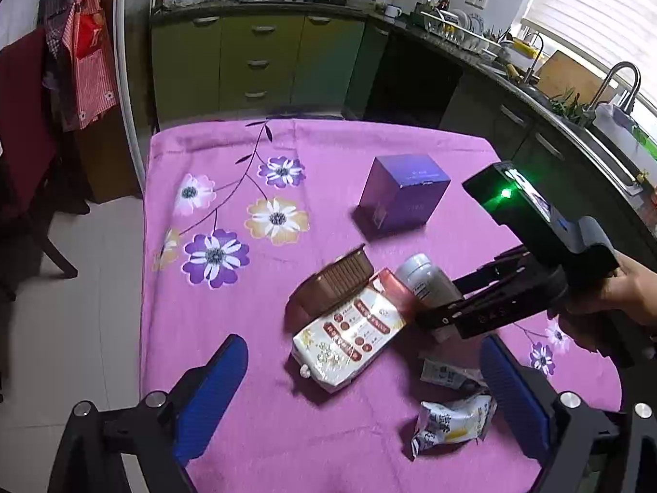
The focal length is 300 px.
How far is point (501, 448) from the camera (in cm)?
22.7
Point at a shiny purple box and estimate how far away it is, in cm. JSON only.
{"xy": [403, 190], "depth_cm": 30.4}
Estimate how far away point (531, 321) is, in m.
0.333
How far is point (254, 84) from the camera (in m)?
1.496
